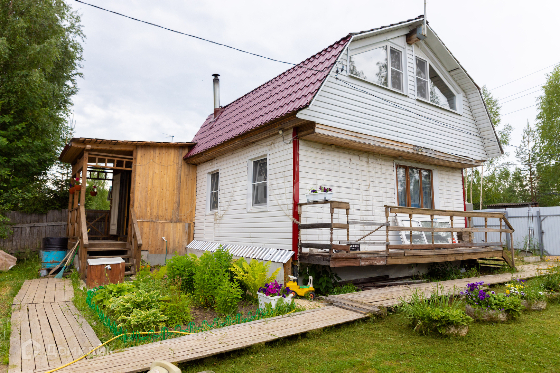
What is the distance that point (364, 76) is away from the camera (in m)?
7.84

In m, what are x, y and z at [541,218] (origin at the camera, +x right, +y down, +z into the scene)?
(11.15, 1.36, 14.24)

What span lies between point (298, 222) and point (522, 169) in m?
32.5

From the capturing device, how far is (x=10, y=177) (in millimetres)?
11133

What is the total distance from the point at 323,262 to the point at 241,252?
260cm

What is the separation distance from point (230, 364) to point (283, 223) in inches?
147

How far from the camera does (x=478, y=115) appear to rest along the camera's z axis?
10016 mm

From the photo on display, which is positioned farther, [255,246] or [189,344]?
[255,246]

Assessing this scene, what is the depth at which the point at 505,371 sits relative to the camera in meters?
3.18

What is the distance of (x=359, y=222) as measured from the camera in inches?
254

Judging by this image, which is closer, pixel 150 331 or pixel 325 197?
pixel 150 331

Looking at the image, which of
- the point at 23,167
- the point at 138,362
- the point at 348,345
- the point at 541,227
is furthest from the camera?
the point at 541,227

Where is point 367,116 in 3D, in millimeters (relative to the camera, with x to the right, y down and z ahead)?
(2010, -1607, 7633)

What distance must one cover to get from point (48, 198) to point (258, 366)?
1194 centimetres

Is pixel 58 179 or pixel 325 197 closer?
pixel 325 197

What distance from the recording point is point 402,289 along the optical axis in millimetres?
6477

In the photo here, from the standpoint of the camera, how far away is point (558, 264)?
8.80 m

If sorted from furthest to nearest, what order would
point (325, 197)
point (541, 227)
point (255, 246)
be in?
point (541, 227) > point (255, 246) > point (325, 197)

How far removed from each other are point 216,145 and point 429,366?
7170 millimetres

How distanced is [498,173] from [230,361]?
35808 millimetres

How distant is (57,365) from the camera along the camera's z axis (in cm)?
319

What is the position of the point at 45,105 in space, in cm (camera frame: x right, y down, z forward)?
(-890, -306, 1266)

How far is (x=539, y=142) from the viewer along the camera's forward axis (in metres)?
26.3
